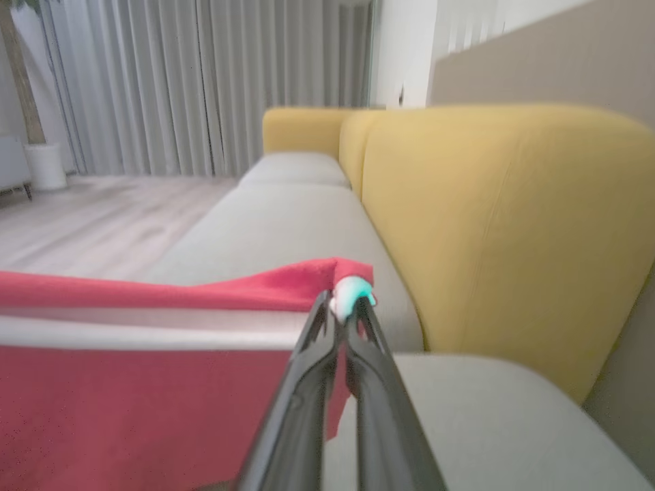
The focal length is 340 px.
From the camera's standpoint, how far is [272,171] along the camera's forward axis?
182.1 centimetres

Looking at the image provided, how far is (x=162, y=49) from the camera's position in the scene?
3.187 meters

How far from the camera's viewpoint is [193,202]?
2.565 meters

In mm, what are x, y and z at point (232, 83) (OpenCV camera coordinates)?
(-894, -1521, 3309)

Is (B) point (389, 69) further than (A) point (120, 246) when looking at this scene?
Yes

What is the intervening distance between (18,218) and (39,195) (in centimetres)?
70.2

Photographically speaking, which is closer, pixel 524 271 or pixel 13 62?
pixel 524 271

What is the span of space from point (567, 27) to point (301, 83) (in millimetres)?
2919

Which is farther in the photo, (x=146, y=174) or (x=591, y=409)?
(x=146, y=174)

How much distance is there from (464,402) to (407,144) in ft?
2.111

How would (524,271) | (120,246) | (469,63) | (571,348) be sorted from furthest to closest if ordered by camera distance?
(120,246) → (469,63) → (571,348) → (524,271)

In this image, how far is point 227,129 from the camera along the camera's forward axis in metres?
3.437

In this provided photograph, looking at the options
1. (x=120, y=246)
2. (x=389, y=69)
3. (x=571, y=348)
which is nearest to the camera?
(x=571, y=348)

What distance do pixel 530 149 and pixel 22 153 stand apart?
3.187 m

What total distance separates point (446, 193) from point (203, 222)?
2.304 feet

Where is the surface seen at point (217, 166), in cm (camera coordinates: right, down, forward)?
(-112.6, -80.1, 355.2)

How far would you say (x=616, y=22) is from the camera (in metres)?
0.600

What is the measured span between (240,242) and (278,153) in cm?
209.3

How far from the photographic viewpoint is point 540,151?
1.437ft

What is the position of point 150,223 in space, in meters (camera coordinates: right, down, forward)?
(-1.083, -0.133, 2.102)

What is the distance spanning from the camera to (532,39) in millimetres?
853

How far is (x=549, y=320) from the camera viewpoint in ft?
1.647

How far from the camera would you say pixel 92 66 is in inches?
125.75
